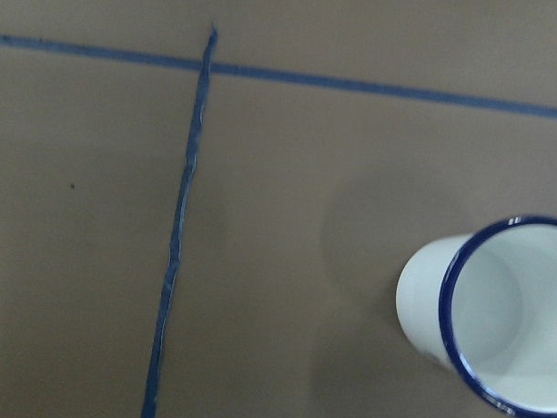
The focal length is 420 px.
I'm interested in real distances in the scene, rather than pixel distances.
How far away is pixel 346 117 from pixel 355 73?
3.8 cm

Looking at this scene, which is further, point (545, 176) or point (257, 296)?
point (545, 176)

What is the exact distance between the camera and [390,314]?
0.316 metres

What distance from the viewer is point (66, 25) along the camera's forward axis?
341 mm

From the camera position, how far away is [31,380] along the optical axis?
29.9cm

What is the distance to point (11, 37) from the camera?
0.337 m

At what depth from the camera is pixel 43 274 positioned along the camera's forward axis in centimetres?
31.0

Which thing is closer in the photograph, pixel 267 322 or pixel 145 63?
pixel 267 322

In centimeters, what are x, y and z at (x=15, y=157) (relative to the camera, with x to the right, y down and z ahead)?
(-20.1, -4.0, 32.3)

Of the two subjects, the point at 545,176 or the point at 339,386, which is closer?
the point at 339,386

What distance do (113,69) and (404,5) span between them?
0.804ft

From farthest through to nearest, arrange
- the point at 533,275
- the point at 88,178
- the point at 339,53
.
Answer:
the point at 339,53
the point at 88,178
the point at 533,275

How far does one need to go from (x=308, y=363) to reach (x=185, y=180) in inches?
6.48

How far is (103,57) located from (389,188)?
0.250 meters

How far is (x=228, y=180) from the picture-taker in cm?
32.6

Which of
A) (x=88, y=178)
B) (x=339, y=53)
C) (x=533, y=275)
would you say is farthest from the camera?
(x=339, y=53)

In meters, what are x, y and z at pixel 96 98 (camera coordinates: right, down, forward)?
(-0.143, -0.086, 0.332)

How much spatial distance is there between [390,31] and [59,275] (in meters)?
0.323

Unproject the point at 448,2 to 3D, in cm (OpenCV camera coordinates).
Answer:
(14.3, -17.5, 35.7)

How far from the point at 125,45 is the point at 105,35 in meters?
0.019

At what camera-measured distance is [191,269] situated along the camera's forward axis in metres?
0.315

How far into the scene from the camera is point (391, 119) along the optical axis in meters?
0.338

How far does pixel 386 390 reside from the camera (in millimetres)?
307
